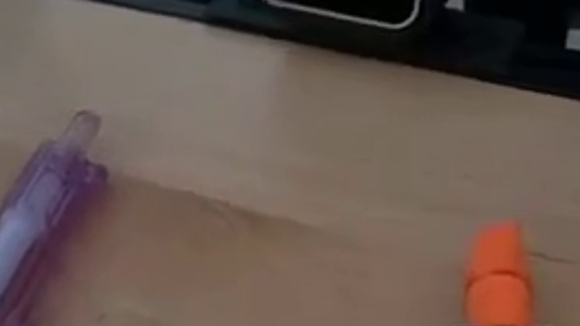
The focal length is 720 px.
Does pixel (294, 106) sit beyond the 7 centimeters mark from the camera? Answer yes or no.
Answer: yes
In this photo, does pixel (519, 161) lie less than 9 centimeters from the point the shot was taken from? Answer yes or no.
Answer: no
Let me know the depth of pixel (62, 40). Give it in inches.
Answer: ~6.5 inches
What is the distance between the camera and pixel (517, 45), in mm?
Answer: ~149 millimeters
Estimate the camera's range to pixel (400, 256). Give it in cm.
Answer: ~10.9 centimeters
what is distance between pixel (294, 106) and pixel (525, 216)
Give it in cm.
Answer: ~5.0 centimeters
